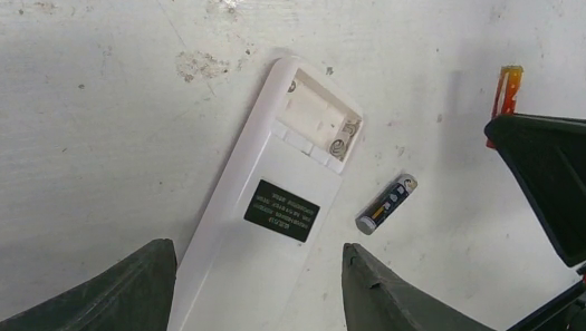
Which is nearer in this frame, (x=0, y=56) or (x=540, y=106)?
(x=0, y=56)

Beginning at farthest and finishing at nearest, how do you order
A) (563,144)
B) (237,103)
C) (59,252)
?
(563,144), (237,103), (59,252)

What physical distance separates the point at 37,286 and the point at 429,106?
216 millimetres

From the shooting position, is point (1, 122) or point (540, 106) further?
point (540, 106)

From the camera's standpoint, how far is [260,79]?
20.0 centimetres

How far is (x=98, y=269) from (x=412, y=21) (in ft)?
0.62

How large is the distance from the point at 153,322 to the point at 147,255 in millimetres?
17

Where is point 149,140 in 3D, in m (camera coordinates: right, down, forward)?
(-0.052, -0.009, 0.173)

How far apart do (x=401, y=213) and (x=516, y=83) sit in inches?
3.93

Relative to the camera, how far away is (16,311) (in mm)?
153

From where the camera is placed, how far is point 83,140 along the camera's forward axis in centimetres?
15.8

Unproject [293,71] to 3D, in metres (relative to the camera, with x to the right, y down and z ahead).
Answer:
(0.000, -0.036, 0.192)

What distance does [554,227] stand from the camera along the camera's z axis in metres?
0.22

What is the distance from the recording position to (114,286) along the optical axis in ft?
0.33

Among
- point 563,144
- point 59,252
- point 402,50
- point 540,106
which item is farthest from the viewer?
point 540,106

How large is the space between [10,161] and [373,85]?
0.17 m

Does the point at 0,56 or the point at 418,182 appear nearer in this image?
the point at 0,56

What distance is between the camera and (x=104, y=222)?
16.8 cm

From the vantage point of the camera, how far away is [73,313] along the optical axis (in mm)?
84

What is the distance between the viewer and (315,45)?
0.21m

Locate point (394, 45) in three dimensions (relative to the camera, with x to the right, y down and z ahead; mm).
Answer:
(51, -60, 248)

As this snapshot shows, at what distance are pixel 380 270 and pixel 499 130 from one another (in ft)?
0.53

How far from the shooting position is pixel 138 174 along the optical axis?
173 millimetres
